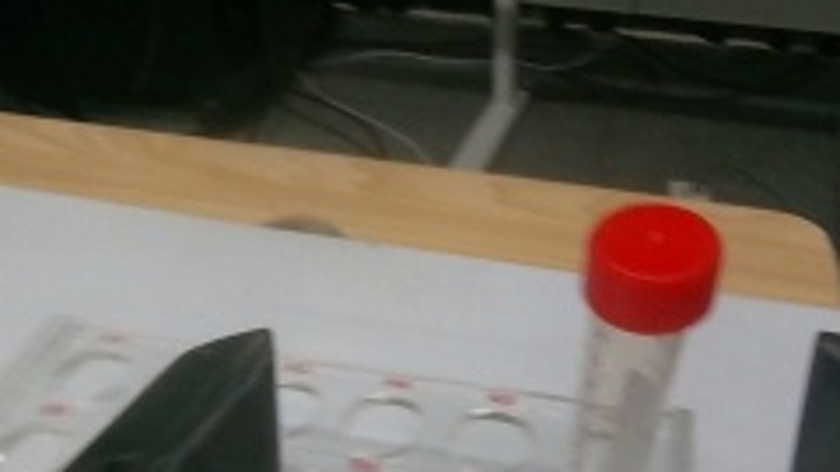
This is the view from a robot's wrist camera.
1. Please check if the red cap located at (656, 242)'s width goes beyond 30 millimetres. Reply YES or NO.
NO
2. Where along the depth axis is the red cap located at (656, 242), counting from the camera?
116 millimetres
